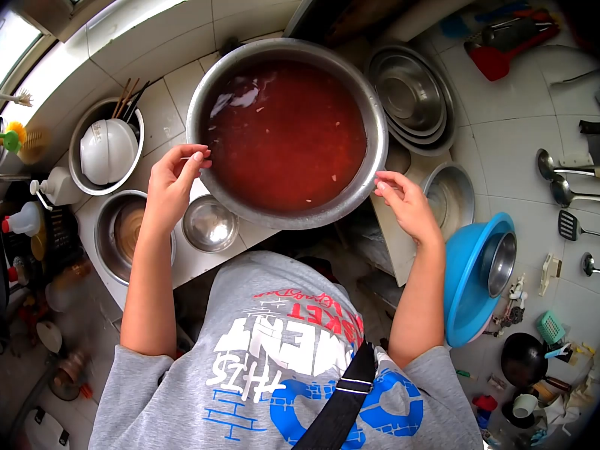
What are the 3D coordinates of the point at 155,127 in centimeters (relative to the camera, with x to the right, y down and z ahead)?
(-34.9, -24.3, 44.8)

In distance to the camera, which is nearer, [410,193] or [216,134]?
[410,193]

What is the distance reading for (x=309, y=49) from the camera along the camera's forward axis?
407 millimetres

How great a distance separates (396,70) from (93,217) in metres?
0.920

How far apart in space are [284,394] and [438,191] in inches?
29.36

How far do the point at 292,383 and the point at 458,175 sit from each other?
0.754m

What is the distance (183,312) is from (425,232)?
1.277 m

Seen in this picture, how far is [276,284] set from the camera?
0.438m

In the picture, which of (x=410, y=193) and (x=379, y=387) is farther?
(x=410, y=193)

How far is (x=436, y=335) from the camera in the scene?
1.000 feet

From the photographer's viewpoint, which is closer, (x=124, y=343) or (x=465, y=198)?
(x=124, y=343)

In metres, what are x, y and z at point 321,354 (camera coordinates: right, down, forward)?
(0.028, 0.160, 0.254)

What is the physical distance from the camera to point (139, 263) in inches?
9.96

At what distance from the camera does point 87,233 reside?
1.389 ft

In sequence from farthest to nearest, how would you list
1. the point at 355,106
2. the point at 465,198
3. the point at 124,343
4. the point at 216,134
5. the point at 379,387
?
the point at 465,198
the point at 355,106
the point at 216,134
the point at 124,343
the point at 379,387

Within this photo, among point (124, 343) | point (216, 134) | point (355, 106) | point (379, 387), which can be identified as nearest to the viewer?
point (379, 387)

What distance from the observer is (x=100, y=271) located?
44.9cm

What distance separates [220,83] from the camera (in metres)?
0.395

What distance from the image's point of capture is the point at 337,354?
0.842 ft

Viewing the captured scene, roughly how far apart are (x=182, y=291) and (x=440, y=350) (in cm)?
153.3

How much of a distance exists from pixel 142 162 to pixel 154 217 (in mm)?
294

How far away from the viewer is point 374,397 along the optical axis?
0.182 meters

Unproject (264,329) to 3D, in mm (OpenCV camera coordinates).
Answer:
(-43, 130, 264)
